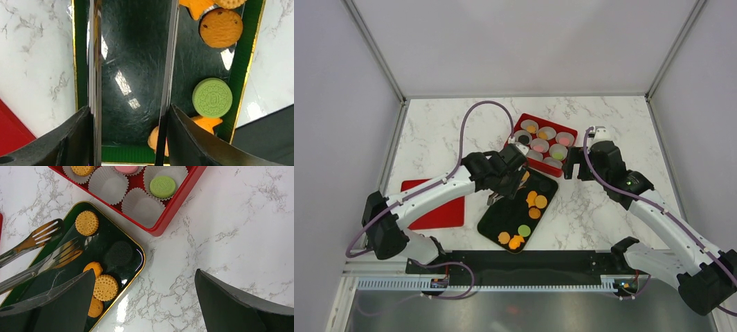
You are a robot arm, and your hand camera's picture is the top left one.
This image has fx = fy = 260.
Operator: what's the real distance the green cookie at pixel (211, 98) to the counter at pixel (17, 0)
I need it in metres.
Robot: 0.231 metres
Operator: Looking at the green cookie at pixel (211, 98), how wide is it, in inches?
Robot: 1.8 inches, roughly.
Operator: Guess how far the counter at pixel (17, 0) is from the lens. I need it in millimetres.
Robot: Approximately 260 millimetres.
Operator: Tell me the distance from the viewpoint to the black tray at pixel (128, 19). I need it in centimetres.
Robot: 26.5 centimetres or so.
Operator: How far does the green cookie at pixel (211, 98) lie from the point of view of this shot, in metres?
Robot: Somewhere near 0.284 metres.
